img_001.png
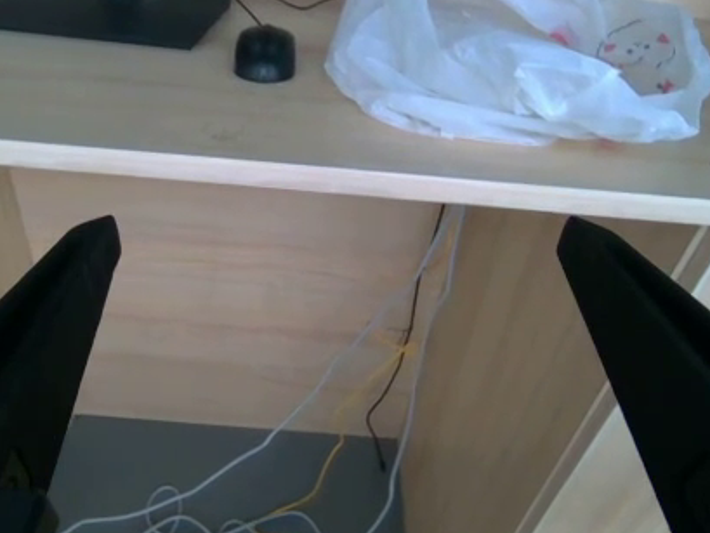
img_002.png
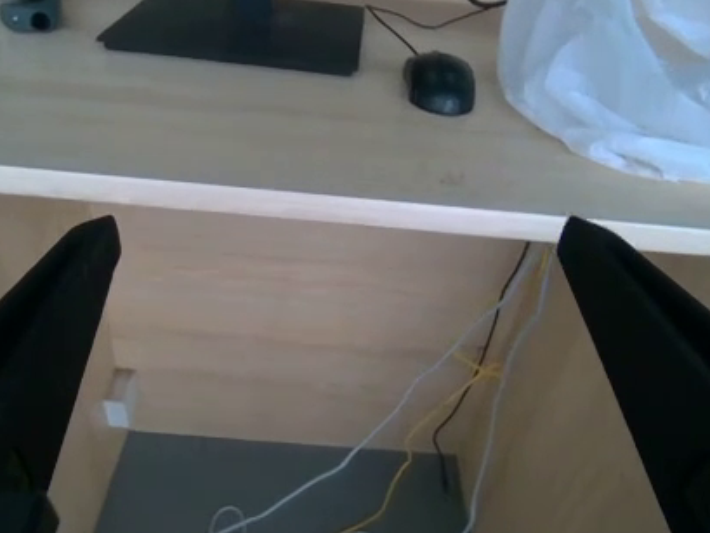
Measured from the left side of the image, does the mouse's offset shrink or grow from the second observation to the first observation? Shrink
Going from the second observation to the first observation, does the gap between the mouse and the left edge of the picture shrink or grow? Shrink
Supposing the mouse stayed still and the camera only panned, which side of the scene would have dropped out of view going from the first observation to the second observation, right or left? Right
